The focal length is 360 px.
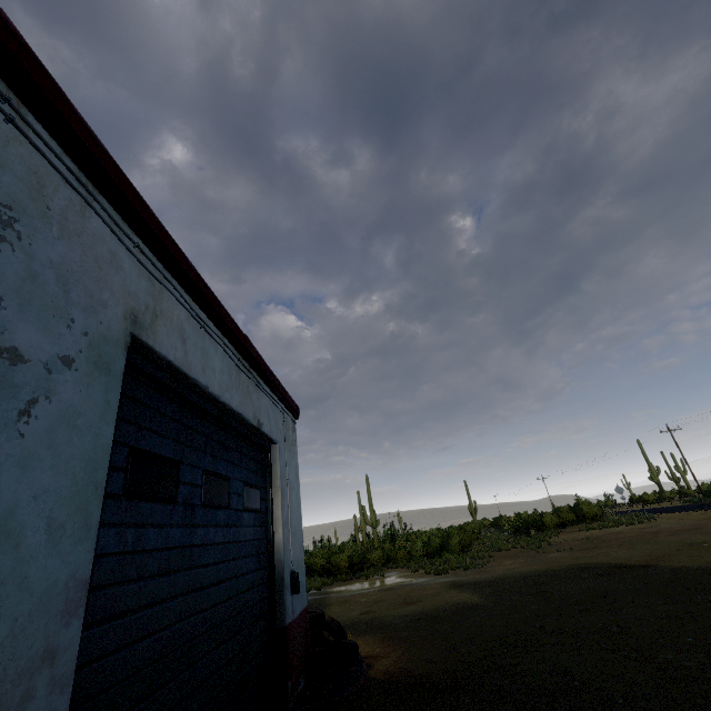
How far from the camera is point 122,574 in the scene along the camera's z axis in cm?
222

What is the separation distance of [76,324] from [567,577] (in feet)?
46.6

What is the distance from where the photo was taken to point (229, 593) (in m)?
3.58

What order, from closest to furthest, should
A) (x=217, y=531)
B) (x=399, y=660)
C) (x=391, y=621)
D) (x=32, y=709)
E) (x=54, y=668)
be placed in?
(x=32, y=709) → (x=54, y=668) → (x=217, y=531) → (x=399, y=660) → (x=391, y=621)

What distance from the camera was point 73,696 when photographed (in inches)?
70.0

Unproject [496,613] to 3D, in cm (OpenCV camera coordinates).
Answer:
(315, 579, 797)

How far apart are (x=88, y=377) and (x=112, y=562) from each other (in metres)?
1.15

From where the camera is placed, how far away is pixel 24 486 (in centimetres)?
153

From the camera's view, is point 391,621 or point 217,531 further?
point 391,621

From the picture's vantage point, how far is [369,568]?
24719 millimetres

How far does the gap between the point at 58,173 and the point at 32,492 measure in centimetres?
171

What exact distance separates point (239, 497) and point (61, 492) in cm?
272

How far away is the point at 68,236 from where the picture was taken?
200 cm

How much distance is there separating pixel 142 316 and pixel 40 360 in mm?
935

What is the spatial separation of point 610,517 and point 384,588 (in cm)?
2322

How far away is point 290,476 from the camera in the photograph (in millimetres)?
6105

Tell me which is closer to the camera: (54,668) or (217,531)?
(54,668)

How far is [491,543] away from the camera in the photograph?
26422 millimetres

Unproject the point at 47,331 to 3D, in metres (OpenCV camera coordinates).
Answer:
(-1.53, -0.12, 1.77)

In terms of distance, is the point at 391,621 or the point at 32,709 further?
the point at 391,621

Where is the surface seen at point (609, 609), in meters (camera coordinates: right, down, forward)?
(5.03, 5.03, 7.04)

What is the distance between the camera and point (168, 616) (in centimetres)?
259

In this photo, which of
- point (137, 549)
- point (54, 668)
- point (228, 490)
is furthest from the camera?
point (228, 490)
